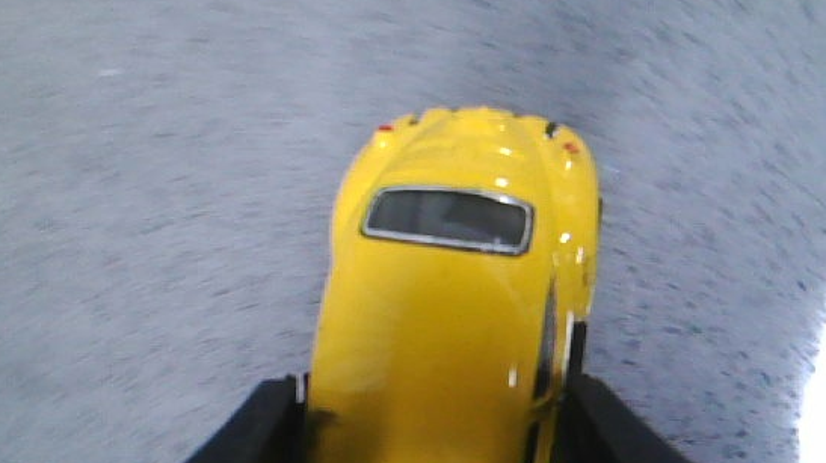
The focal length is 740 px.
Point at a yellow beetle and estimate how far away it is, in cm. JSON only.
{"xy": [465, 229], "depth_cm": 11.1}
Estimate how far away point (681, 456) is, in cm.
9.1
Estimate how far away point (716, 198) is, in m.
0.219
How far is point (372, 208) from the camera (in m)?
0.114
